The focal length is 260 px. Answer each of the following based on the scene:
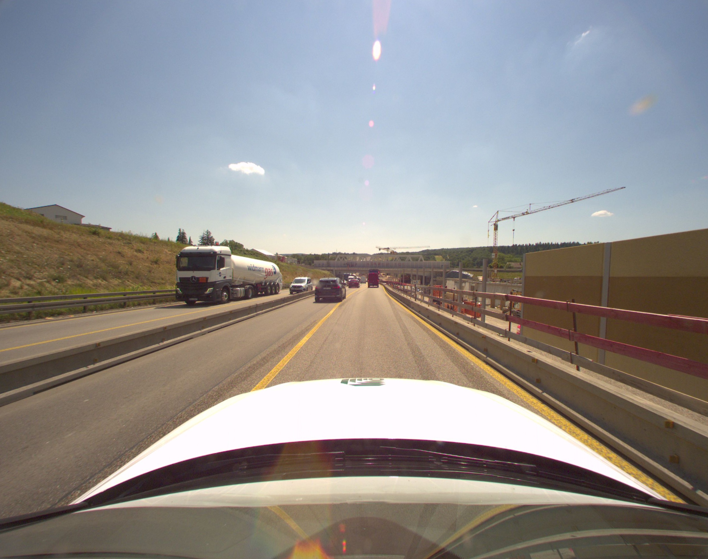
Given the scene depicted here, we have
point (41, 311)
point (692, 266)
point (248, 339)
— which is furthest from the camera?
point (41, 311)

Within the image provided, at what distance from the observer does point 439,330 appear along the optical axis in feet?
25.6

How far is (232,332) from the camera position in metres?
7.53

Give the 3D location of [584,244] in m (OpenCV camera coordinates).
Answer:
(9.16, -1.35, 10.79)

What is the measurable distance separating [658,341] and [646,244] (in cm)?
296

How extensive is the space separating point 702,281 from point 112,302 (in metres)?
22.3

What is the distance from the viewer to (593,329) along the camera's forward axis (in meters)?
10.3

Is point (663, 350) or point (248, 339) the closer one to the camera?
point (248, 339)

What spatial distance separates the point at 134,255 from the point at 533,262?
106 ft

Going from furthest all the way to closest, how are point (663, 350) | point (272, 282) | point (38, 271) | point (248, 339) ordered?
point (272, 282), point (38, 271), point (663, 350), point (248, 339)

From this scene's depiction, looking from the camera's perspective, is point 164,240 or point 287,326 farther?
point 164,240

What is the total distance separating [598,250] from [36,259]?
28.7 metres

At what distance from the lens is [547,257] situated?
42.3ft

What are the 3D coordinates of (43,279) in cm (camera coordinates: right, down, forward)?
(-1780, 10, 1492)

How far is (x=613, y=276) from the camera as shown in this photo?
9.46 m

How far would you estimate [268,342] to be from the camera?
20.9 ft

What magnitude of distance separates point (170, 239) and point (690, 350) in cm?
4253

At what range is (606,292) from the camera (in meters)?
9.78

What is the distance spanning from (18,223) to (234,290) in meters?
15.5

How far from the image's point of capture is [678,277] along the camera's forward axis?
24.6 feet

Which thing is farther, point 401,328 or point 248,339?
point 401,328

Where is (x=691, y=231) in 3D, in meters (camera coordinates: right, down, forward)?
(9.07, -1.25, 7.23)

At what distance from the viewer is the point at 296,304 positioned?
1622 cm
